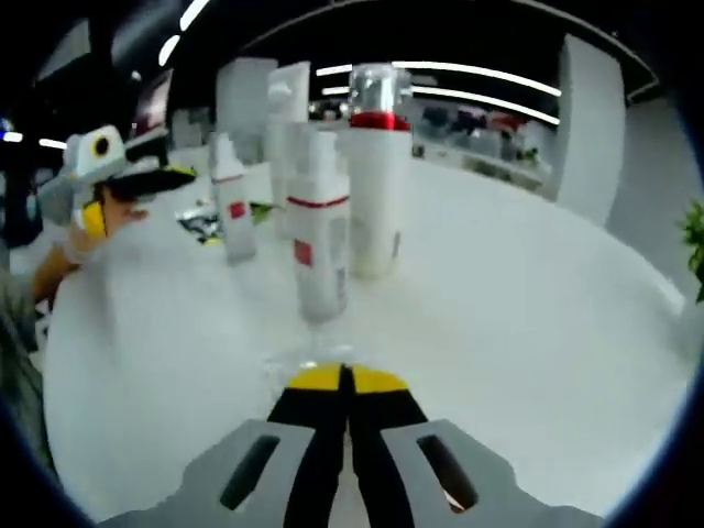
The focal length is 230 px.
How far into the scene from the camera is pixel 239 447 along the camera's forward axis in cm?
4.7

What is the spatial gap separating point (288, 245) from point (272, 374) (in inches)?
6.14

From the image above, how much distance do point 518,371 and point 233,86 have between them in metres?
4.916

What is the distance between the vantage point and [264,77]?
328.0 centimetres

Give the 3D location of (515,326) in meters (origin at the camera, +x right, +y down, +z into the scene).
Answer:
(0.144, 0.054, 0.160)

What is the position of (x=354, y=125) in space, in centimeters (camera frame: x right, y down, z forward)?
(0.4, -9.6, 14.4)

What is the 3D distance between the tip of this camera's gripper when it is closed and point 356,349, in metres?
0.021

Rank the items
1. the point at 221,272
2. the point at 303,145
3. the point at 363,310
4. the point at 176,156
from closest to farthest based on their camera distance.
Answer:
the point at 303,145 → the point at 363,310 → the point at 221,272 → the point at 176,156

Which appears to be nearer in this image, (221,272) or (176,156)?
(221,272)

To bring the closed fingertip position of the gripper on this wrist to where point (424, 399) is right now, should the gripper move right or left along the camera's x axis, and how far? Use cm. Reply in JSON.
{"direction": "right", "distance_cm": 3.3}

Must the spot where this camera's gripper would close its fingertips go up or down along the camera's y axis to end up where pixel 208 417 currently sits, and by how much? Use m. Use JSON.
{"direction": "down", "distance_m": 0.034}

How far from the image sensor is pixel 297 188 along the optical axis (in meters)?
0.114

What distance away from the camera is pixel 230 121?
339.7cm

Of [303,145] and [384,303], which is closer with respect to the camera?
[303,145]

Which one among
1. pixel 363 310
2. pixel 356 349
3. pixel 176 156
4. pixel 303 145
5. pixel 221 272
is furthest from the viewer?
pixel 176 156

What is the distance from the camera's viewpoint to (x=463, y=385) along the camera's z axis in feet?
0.398

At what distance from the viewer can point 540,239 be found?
0.316 metres

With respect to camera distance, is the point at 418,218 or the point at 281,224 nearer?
the point at 281,224

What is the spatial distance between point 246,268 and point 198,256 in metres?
0.076

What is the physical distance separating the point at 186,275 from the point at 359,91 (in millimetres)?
232

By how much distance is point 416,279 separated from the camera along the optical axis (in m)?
0.212

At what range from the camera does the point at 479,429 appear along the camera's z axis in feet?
0.309

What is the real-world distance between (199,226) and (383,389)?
13.14 inches

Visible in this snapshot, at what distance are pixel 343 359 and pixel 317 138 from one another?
5.10 inches

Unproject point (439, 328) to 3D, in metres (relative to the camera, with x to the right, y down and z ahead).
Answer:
(0.069, 0.049, 0.163)

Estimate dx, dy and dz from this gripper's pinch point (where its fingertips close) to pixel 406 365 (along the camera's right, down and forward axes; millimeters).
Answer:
(26, 10, 9)

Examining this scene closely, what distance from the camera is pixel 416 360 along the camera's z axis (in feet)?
0.461
